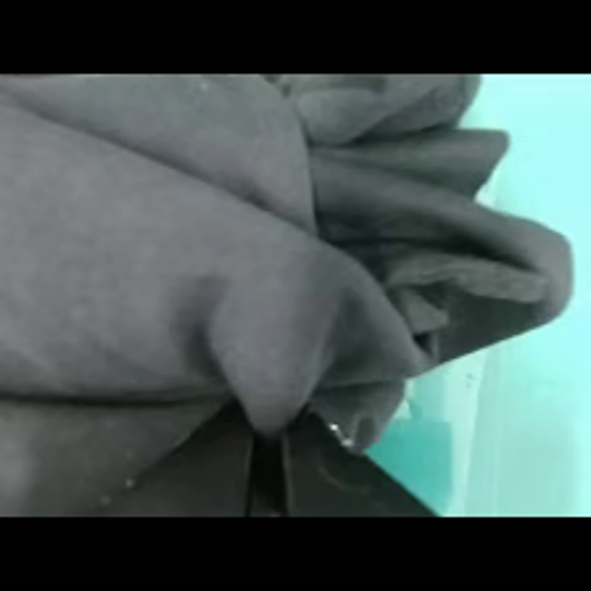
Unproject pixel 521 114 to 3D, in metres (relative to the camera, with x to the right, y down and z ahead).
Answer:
(0.086, -0.067, 0.223)

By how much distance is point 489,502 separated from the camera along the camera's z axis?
0.710ft

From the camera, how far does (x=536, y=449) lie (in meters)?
0.215

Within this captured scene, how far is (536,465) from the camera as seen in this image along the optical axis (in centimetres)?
21.5

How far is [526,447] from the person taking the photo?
216 millimetres

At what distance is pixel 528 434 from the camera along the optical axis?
0.216 meters

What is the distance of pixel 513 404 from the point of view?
21.8cm

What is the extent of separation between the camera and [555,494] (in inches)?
8.41

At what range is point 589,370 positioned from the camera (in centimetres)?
21.5

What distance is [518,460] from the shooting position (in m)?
0.216
